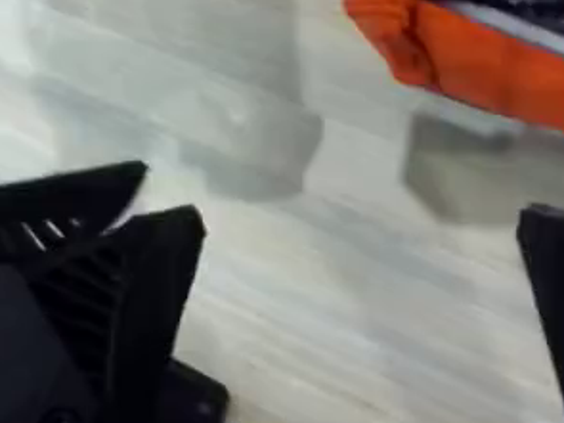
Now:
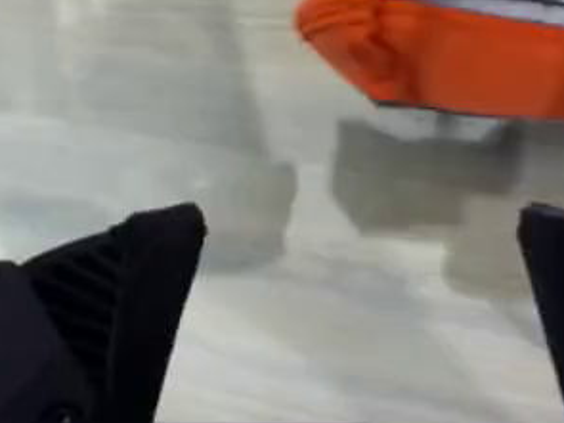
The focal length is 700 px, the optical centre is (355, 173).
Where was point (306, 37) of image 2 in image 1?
[350, 15]
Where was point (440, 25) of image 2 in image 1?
[463, 33]
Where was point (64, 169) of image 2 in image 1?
[119, 79]
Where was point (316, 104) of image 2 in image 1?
[355, 68]
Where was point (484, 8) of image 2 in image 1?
[502, 26]
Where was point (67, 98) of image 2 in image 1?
[132, 16]
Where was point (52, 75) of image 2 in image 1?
out of view
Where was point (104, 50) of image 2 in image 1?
out of view
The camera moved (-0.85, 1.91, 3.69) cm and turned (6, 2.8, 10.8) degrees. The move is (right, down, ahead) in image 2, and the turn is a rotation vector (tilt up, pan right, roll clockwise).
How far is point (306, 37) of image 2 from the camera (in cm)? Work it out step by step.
Match in image 1: (350, 15)
Lens distortion: small
Corrected for the turn = (350, 15) rotated by (-6, -2.8, -10.8) degrees = (294, 97)
Parallax in y = 97 − 37 = 60 px
Pixels from centre = 97 − 173 = -76 px
Depth = (focal length × move down − pixels from centre × move ahead) ÷ parallax = (700 × 1.91 − (-76) × 3.69) ÷ 60 = (1337 − (-280.44)) ÷ 60 = 1617.44 ÷ 60 = 27.0 cm
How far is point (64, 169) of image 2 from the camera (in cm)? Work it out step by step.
Match in image 1: (119, 79)
Lens distortion: small
Corrected for the turn = (119, 79) rotated by (-6, -2.8, -10.8) degrees = (75, 201)
Parallax in y = 201 − 169 = 32 px
Pixels from centre = 201 − 173 = 28 px
Depth = (focal length × move down − pixels from centre × move ahead) ÷ parallax = (700 × 1.91 − 28 × 3.69) ÷ 32 = (1337 − 103.32) ÷ 32 = 1233.68 ÷ 32 = 38.6 cm
